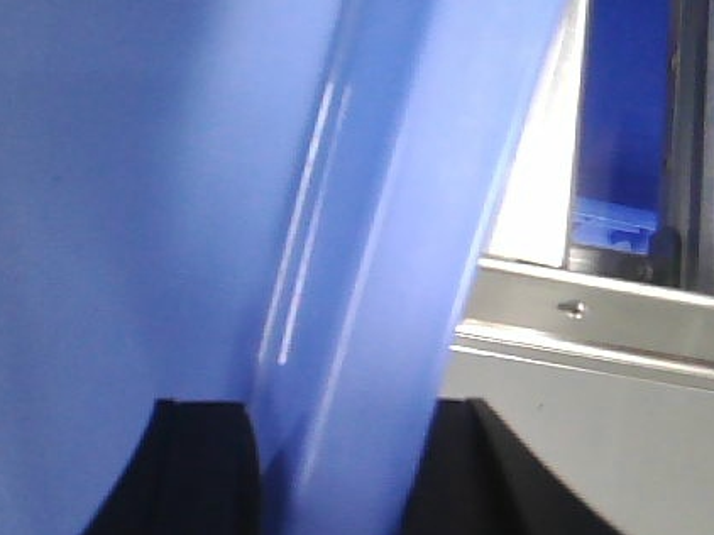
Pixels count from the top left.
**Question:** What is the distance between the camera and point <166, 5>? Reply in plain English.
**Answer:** From the viewpoint of this photo, point <166, 5> is 7.1 in away.

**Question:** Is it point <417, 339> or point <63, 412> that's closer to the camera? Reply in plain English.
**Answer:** Looking at point <417, 339> and point <63, 412>, what sits nearer the lens is point <417, 339>.

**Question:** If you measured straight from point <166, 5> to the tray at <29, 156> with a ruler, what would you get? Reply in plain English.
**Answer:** The vector from point <166, 5> to the tray at <29, 156> has a length of 1.8 in.

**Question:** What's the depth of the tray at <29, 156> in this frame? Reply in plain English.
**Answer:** The camera is separated from the tray at <29, 156> by 6.8 in.

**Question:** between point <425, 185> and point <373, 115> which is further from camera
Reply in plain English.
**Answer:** Seen from the camera, of point <425, 185> and point <373, 115> the further one is point <373, 115>.

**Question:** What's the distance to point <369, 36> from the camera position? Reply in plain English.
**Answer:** The picture puts point <369, 36> at a depth of 6.0 in.

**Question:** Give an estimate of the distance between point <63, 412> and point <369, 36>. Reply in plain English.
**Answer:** Point <369, 36> lies at a distance from point <63, 412> of about 3.9 in.

